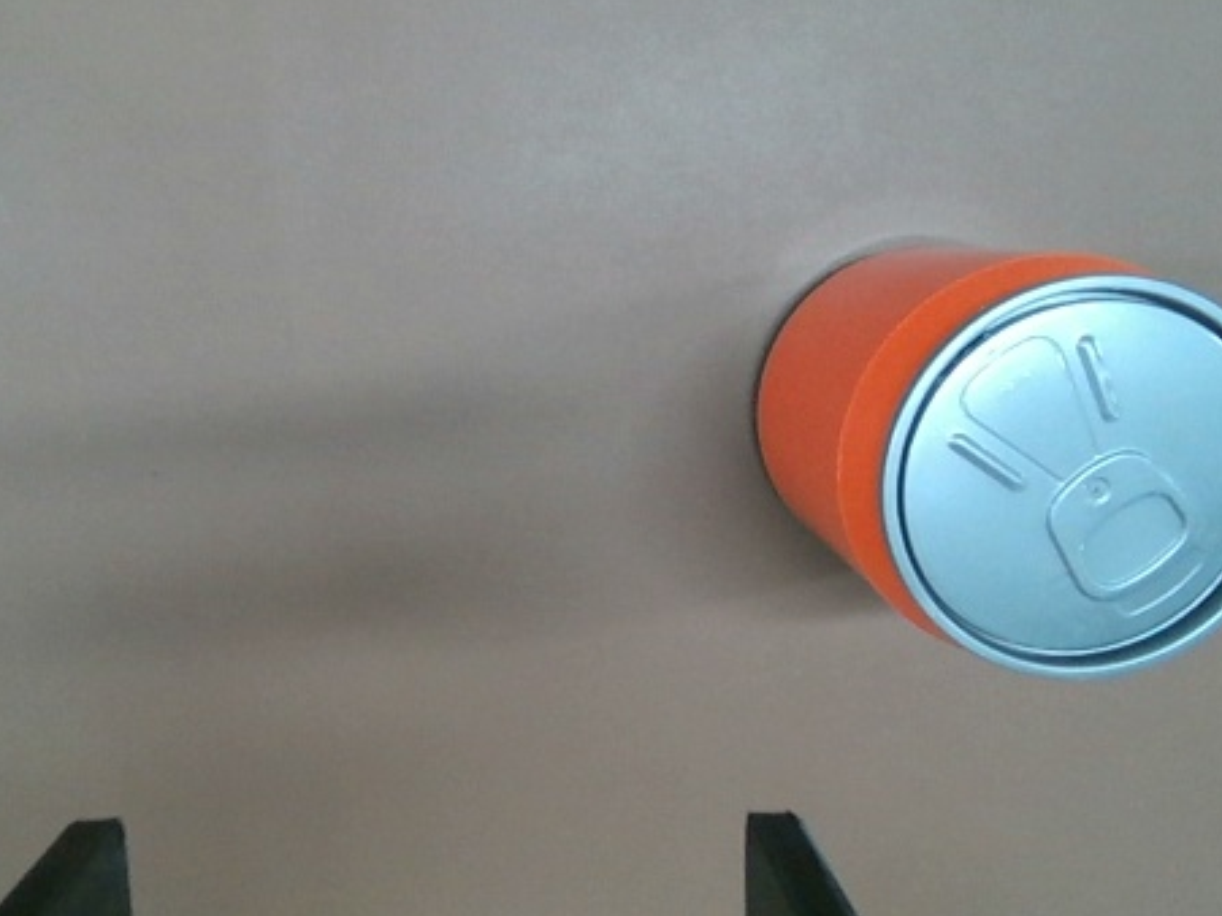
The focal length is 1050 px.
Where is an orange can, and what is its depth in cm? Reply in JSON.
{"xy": [1047, 445], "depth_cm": 41.2}
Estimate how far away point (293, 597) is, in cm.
65.0
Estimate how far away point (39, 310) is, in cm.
61.7
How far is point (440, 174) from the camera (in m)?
0.593
